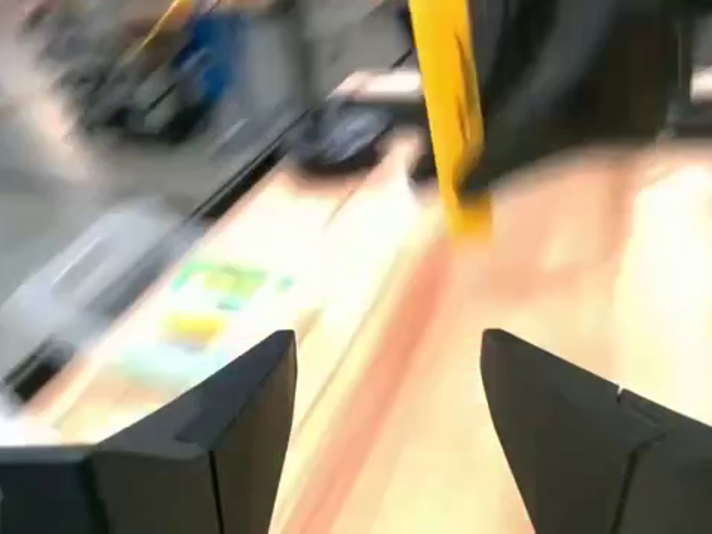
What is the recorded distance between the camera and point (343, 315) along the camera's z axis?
389 mm

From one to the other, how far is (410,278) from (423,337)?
69mm

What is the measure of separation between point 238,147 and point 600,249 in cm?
278.5

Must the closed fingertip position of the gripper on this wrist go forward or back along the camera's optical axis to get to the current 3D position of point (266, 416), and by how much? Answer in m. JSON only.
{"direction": "back", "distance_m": 0.031}

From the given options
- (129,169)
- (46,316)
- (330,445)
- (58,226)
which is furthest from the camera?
(129,169)

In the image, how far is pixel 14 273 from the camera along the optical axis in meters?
2.282

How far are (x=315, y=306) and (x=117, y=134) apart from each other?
11.091 ft

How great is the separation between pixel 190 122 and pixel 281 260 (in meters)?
3.076

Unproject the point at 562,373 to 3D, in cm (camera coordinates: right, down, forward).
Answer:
(3.5, 1.8, 8.2)

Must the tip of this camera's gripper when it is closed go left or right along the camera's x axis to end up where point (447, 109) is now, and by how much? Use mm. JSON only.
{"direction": "right", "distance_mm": 22}

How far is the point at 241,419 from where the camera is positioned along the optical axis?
6.6cm

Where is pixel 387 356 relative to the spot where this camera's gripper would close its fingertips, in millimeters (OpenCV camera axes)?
(14, 45, 239)

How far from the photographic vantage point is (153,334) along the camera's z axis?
0.410 metres

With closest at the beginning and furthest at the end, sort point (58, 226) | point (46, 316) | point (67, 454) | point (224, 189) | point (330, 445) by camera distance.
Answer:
point (67, 454) → point (330, 445) → point (46, 316) → point (224, 189) → point (58, 226)

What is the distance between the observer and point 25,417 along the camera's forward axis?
365 millimetres

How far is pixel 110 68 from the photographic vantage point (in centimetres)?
280.9

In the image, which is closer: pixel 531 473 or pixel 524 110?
pixel 531 473

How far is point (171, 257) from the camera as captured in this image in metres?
0.468

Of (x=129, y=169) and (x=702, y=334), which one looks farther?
(x=129, y=169)

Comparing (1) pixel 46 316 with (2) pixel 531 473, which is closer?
(2) pixel 531 473

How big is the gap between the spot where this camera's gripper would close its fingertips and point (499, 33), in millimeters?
140

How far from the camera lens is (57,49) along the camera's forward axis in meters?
2.859

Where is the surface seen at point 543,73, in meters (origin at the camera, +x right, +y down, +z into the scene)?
(0.064, -0.066, 0.165)

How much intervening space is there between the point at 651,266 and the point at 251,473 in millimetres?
387

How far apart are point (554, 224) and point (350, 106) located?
1.227 feet

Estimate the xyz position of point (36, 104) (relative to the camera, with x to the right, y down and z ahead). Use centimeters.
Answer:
(-269.4, -136.9, 398.6)

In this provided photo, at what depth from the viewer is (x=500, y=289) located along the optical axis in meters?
0.380
